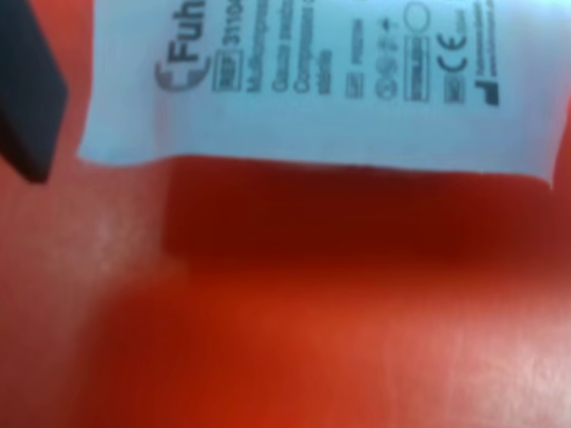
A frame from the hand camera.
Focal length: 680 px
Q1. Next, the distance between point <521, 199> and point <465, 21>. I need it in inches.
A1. 1.5 inches

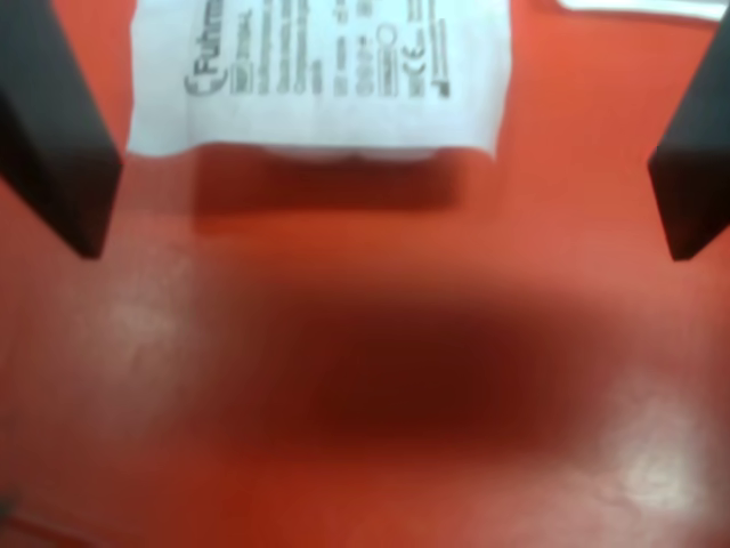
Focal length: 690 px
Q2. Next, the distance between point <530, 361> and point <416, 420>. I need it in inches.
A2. 1.2 inches

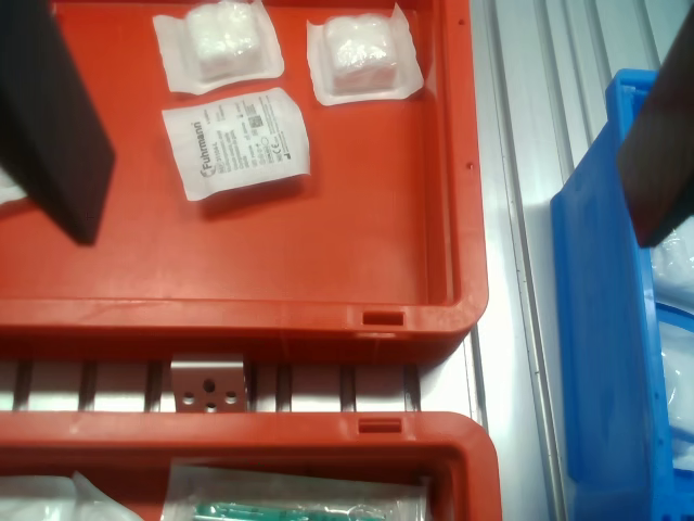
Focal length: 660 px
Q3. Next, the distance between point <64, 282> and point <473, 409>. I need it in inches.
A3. 10.7 inches

